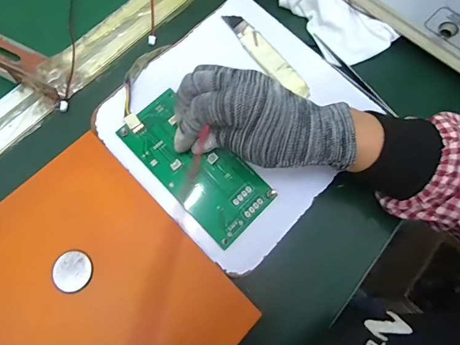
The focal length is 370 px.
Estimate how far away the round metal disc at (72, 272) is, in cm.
27.3
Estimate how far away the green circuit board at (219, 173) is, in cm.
31.2
